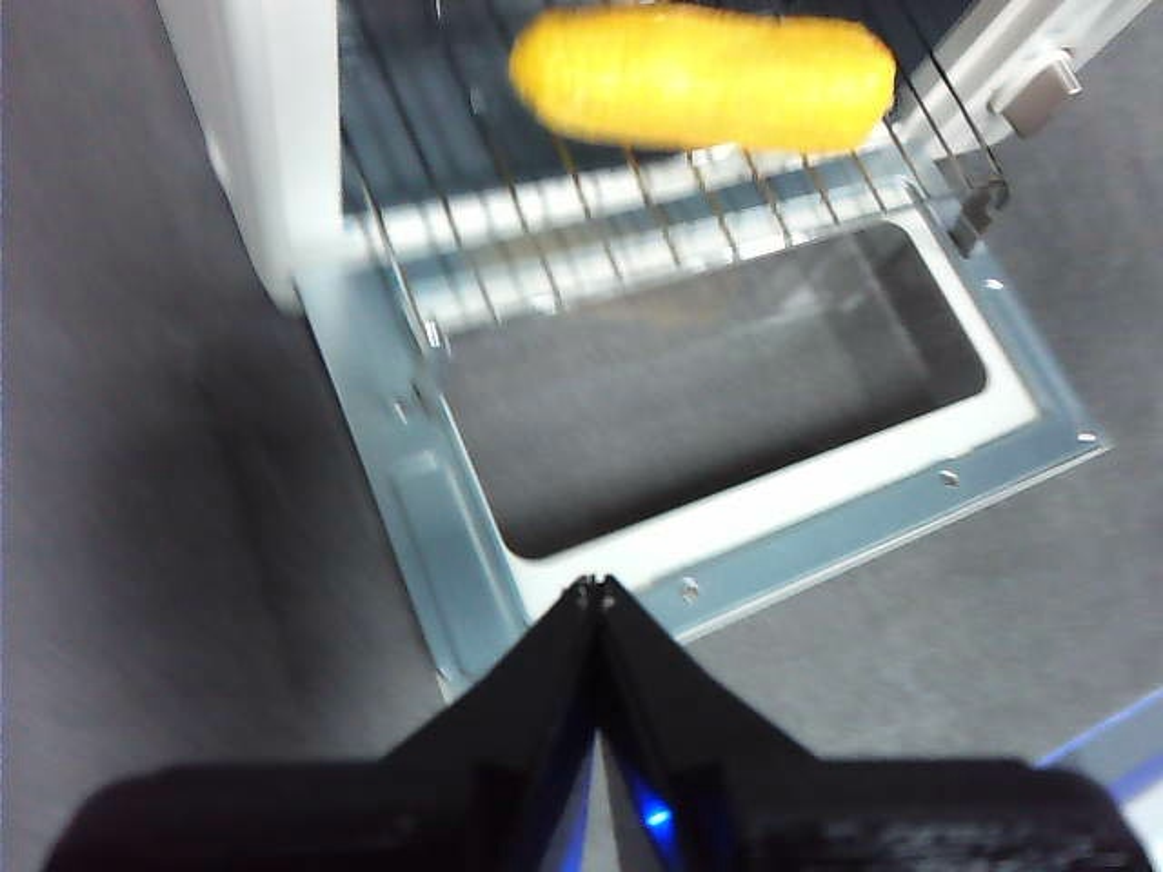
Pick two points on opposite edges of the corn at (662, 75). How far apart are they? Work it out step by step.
Physical span: about 12.6 cm
Edges: (509, 71), (892, 82)
Apparent span = sqrt((892 - 509)^2 + (82 - 71)^2) = 383 px
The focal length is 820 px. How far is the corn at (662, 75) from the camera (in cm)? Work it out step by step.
Distance from the camera = focal length * physical span / apparent span = 820 * 12.6 / 383 = 27.0 cm
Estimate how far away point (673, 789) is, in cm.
7.1
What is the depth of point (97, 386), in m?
0.291
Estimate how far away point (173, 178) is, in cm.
32.6
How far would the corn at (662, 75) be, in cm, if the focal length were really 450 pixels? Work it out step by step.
Distance from the camera = focal length * physical span / apparent span = 450 * 12.6 / 383 = 14.8 cm
